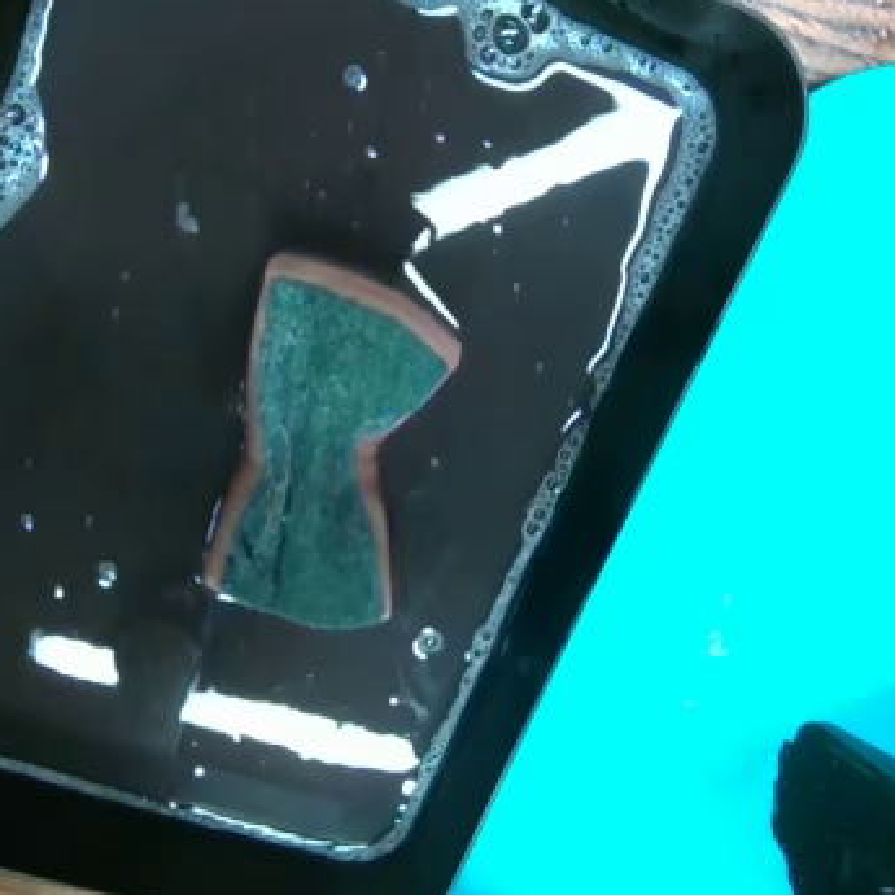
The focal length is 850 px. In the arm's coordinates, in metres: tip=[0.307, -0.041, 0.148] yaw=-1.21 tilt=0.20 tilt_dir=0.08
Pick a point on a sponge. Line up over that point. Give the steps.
Sponge: at (354, 354)
Going straight down, the gripper lands at: (341, 458)
Offset right in the image ≈ 0.003 m
Offset up in the image ≈ 0.028 m
Image right, in the arm's axes = (cos(yaw), sin(yaw)) = (cos(-1.21), sin(-1.21)) = (0.353, -0.936)
Image up, in the arm's axes = (-sin(yaw), cos(yaw)) = (0.936, 0.353)
Move = offset right · image right + offset up · image up = 0.003 · (0.353, -0.936) + 0.028 · (0.936, 0.353) = (0.027, 0.007) m
Target = tip + move = (0.307, -0.041) + (0.027, 0.007) = (0.334, -0.034) m
Distance to move = √(0.027² + 0.007²) = 0.028 m
Lined up before the move (within 0.02 m)? 0.028 ≥ 0.02, so no
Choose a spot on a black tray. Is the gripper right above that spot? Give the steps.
Black tray: at (60, 834)
Going straight down, the gripper lands at: (341, 458)
Offset right in the image ≈ -0.083 m
Offset up in the image ≈ -0.117 m
Image right, in the arm's axes = (cos(yaw), sin(yaw)) = (cos(-1.21), sin(-1.21)) = (0.353, -0.936)
Image up, in the arm's axes = (-sin(yaw), cos(yaw)) = (0.936, 0.353)
Move = offset right · image right + offset up · image up = -0.083 · (0.353, -0.936) + (-0.117) · (0.936, 0.353) = (-0.139, 0.036) m
Target = tip + move = (0.307, -0.041) + (-0.139, 0.036) = (0.168, -0.005) m
Distance to move = √((-0.139)² + 0.036²) = 0.144 m
Lined up (within 0.02 m)? 0.144 ≥ 0.02, so no
